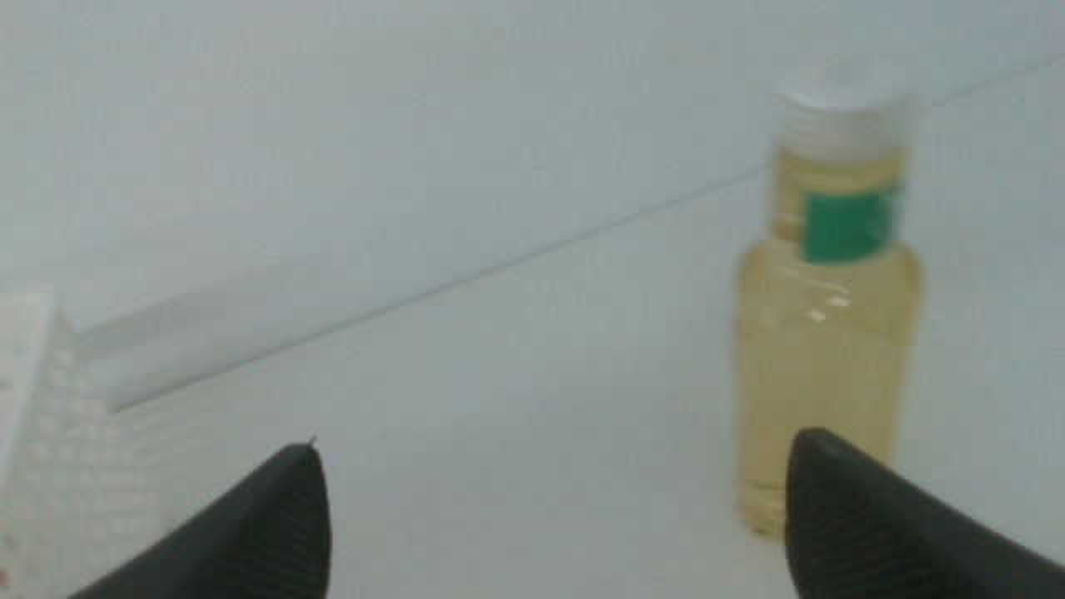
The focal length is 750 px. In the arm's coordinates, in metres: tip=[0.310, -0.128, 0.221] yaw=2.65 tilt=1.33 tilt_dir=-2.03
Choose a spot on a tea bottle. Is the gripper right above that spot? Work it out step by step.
Tea bottle: at (832, 300)
Where the gripper would land: below the picture
Offset right in the picture ≈ 0.088 m
Offset up in the picture ≈ 0.126 m
Picture right, in the arm's axes = (cos(yaw), sin(yaw)) = (cos(2.65), sin(2.65)) = (-0.882, 0.472)
Picture up, in the arm's axes = (-sin(yaw), cos(yaw)) = (-0.472, -0.882)
Move = offset right × picture right + offset up × picture up = 0.088 × (-0.882, 0.472) + 0.126 × (-0.472, -0.882) = (-0.137, -0.070) m
Target = tip + move = (0.310, -0.128) + (-0.137, -0.070) = (0.173, -0.198) m
Distance to move = √((-0.137)² + (-0.070)²) = 0.154 m
Lined up (within 0.02 m)? 0.154 ≥ 0.02, so no
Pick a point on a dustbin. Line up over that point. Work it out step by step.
Dustbin: at (40, 450)
Where the gripper would land: below the picture
Offset right in the picture ≈ -0.206 m
Offset up in the picture ≈ 0.124 m
Picture right, in the arm's axes = (cos(yaw), sin(yaw)) = (cos(2.65), sin(2.65)) = (-0.882, 0.472)
Picture up, in the arm's axes = (-sin(yaw), cos(yaw)) = (-0.472, -0.882)
Move = offset right × picture right + offset up × picture up = -0.206 × (-0.882, 0.472) + 0.124 × (-0.472, -0.882) = (0.123, -0.207) m
Target = tip + move = (0.310, -0.128) + (0.123, -0.207) = (0.433, -0.335) m
Distance to move = √(0.123² + (-0.207)²) = 0.241 m
Lined up before the move (within 0.02 m)? 0.241 ≥ 0.02, so no
